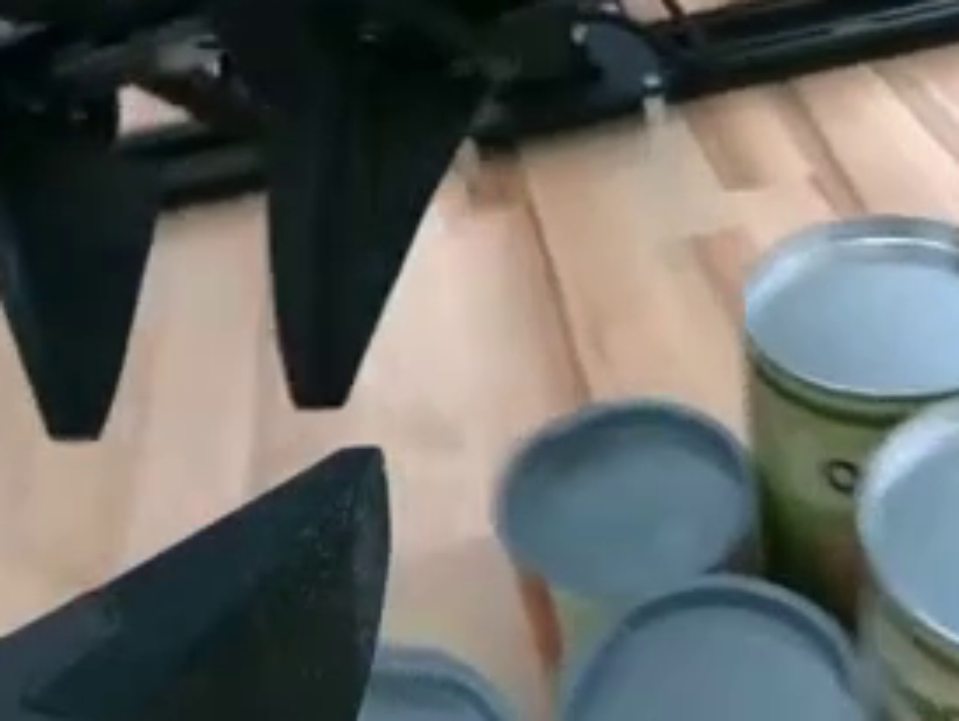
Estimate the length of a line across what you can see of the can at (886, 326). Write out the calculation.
Actual size ≈ 8.3 cm
Edge pixels: (760, 504), (957, 227)
Size in pixels = √((957 − 760)² + (504 − 227)²) = 340 px
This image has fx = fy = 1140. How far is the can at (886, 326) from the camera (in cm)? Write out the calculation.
Distance from the camera = focal length × actual size ÷ size in pixels = 1140 × 8.3 ÷ 340 = 27.8 cm
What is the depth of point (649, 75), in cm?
62.5
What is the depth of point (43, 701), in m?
0.060
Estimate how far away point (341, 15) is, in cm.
21.4
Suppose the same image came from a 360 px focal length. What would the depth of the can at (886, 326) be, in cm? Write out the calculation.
Distance from the camera = focal length × actual size ÷ size in pixels = 360 × 8.3 ÷ 340 = 8.8 cm
